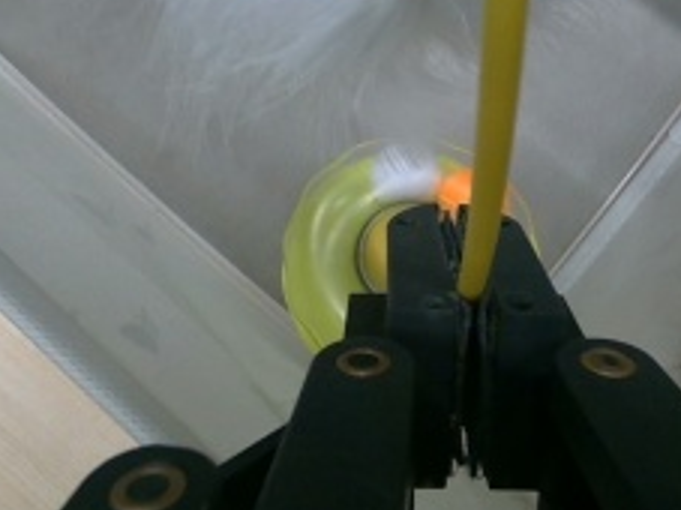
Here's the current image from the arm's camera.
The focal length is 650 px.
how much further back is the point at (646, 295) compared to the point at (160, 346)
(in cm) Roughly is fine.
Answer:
4 cm
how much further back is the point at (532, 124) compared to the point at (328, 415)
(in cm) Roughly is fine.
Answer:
23 cm
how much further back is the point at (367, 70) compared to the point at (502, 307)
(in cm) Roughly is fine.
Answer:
22 cm
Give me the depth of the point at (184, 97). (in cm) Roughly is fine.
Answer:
31 cm
